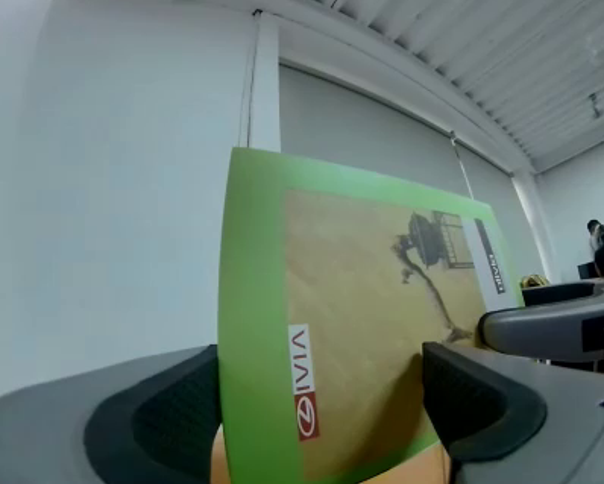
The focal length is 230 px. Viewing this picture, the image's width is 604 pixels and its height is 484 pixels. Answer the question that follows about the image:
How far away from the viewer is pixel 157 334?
0.425 m

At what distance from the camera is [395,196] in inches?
5.22

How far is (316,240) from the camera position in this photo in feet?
0.370

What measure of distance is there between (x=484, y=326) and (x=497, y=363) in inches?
2.64

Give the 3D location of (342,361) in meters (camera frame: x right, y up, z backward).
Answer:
(0.018, -0.056, -0.098)

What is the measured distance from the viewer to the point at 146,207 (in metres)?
0.488

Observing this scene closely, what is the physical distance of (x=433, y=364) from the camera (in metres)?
0.090

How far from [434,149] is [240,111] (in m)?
1.408

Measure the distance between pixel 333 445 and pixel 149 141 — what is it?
706 mm

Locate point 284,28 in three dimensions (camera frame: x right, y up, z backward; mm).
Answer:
(-114, 1068, -894)

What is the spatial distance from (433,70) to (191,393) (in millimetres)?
2066

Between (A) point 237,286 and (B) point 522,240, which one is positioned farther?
(B) point 522,240

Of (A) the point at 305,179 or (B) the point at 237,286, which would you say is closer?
(B) the point at 237,286

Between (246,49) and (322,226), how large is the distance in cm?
103.6

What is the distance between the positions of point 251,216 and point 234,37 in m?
1.100

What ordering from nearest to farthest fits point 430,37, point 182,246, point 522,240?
point 182,246, point 430,37, point 522,240

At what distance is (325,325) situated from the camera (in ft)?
0.335

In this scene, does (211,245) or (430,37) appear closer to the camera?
(211,245)

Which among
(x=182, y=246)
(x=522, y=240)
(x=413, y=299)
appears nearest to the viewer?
(x=413, y=299)

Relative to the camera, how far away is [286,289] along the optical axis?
10.3cm

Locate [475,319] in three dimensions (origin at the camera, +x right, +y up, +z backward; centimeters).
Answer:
(11.2, -5.2, -12.2)

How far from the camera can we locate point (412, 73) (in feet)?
3.977

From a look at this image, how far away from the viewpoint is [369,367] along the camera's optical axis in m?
0.099
